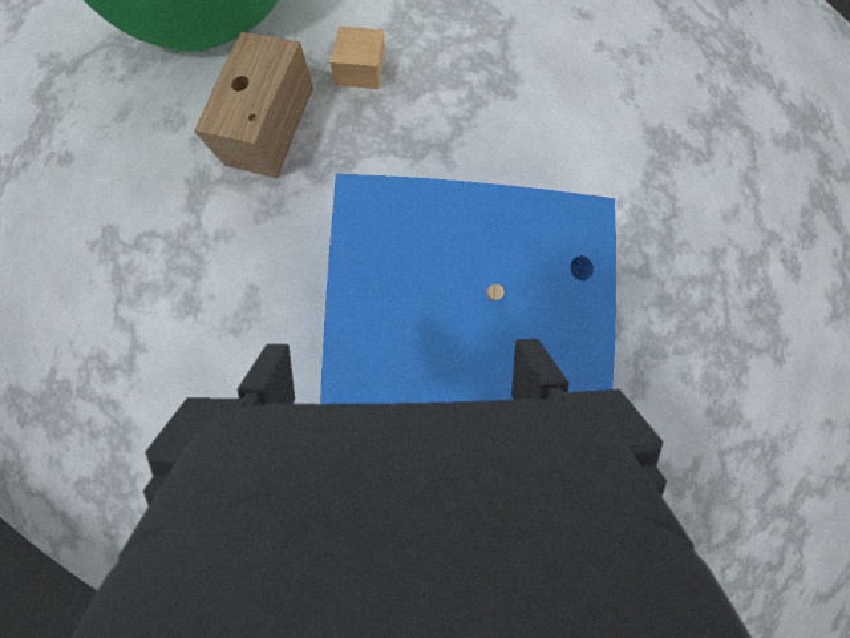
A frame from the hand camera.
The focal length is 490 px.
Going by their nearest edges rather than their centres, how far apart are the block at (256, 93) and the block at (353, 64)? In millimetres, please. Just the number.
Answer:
15
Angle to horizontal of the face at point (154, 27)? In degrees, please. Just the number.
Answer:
82
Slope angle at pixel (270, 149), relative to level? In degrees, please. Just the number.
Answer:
90
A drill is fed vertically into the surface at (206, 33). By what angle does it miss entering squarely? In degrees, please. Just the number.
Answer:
73
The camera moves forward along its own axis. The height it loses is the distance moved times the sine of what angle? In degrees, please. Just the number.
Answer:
85
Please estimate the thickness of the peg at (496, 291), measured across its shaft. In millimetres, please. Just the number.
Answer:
8
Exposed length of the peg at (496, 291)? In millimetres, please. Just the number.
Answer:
7
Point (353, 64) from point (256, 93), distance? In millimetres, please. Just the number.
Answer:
69
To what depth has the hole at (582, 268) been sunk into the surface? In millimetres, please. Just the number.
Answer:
21
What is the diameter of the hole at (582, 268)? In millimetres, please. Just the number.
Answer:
14
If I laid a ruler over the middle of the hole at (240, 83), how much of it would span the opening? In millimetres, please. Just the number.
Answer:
11
